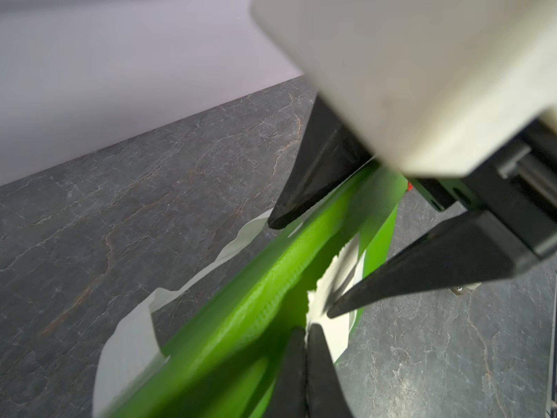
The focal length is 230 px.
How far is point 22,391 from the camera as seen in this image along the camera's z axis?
240mm

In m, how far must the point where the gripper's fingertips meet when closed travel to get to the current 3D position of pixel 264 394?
0.03

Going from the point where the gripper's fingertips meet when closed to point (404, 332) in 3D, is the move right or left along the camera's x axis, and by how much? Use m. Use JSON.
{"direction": "right", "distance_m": 0.171}

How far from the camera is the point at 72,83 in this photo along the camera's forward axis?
32.0 centimetres

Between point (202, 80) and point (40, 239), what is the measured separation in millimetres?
315

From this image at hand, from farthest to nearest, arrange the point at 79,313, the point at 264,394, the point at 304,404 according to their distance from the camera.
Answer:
the point at 79,313
the point at 264,394
the point at 304,404

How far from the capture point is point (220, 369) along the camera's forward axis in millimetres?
94

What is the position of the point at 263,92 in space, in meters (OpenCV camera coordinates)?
(-0.031, -0.249, 0.537)

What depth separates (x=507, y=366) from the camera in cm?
31.8

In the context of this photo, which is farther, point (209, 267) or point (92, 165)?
point (92, 165)

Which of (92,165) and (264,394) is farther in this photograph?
(92,165)

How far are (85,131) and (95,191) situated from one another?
8.6cm

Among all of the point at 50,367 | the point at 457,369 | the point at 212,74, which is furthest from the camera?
the point at 212,74

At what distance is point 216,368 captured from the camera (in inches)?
3.68

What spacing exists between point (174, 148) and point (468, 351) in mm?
543

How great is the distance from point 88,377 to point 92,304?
67 millimetres

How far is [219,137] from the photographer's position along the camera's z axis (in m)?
0.44

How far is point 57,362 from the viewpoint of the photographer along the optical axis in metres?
0.25

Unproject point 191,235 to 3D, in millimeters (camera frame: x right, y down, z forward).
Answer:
(-118, 34, 340)

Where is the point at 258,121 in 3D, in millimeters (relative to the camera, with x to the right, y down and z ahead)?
(-37, -169, 484)

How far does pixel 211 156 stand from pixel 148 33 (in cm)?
17.3

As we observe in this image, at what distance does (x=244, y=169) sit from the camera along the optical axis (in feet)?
1.36

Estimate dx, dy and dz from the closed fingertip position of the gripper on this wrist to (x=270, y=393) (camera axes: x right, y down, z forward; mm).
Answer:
(-12, 21, 1)

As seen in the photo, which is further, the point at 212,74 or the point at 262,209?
the point at 212,74

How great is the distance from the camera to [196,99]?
0.45 meters

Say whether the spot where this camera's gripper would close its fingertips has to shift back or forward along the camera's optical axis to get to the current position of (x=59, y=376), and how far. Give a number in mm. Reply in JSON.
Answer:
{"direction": "forward", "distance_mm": 153}

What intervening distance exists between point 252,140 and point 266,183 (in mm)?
99
